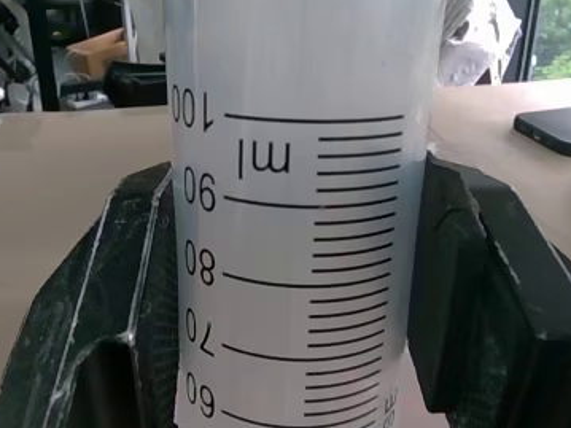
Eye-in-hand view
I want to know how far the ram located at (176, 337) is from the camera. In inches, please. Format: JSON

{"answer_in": null}

Please compare point (307, 19) and point (225, 412) and say which is nearer to the camera. Format: JSON

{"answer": "point (307, 19)"}

Point (299, 223) — depth (inches)? Format: JSON

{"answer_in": 3.0}

Can the camera see the syringe right now? Format: JSON

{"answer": true}

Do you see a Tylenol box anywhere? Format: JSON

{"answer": false}

